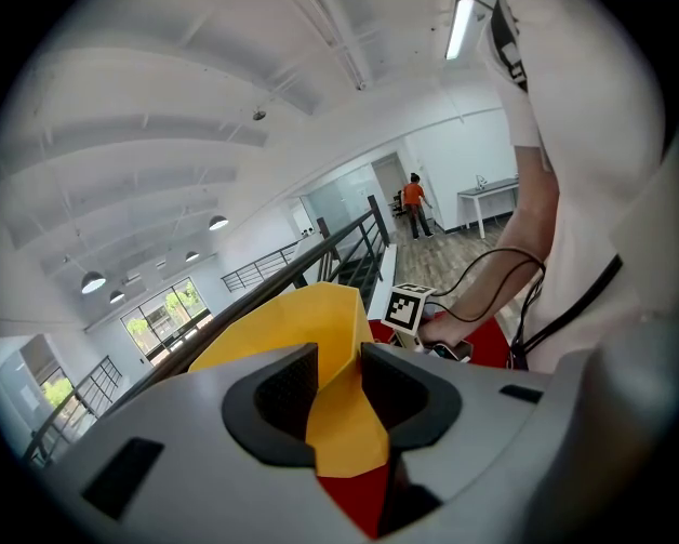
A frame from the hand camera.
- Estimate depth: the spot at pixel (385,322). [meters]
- 0.267 m.
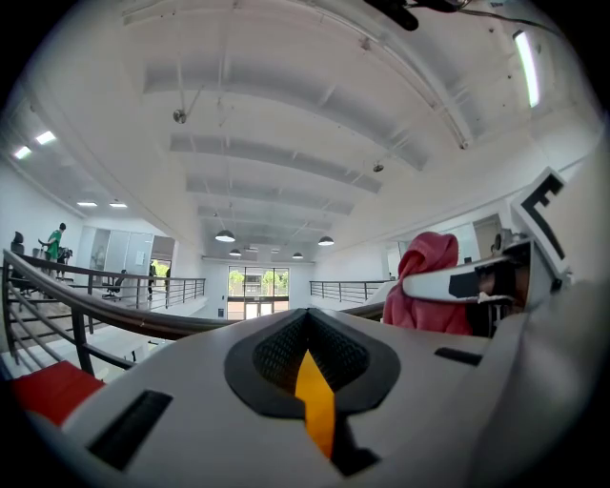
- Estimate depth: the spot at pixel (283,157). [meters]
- 2.918 m.
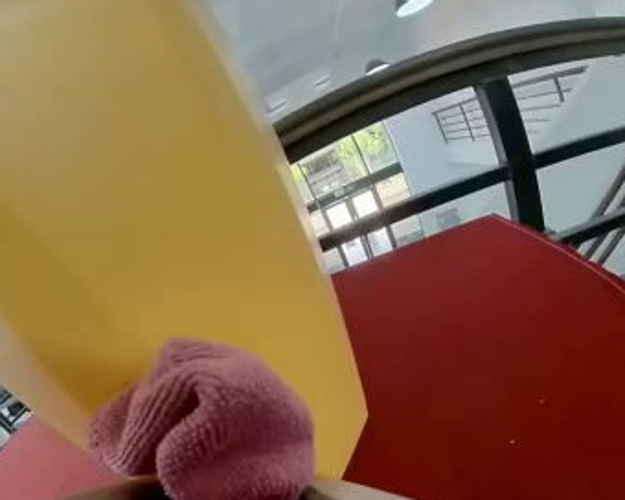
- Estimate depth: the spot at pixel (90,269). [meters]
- 0.066 m.
